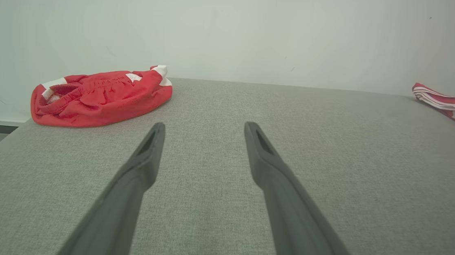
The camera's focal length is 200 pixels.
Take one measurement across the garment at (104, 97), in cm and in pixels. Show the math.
Physical span ≈ 24.9 cm
Endpoints: (31, 106), (172, 90)
Span in pixels = √((172 − 31)² + (106 − 90)²) = 142 px
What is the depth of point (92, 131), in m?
0.29
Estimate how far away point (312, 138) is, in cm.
29.2
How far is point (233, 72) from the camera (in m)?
0.65
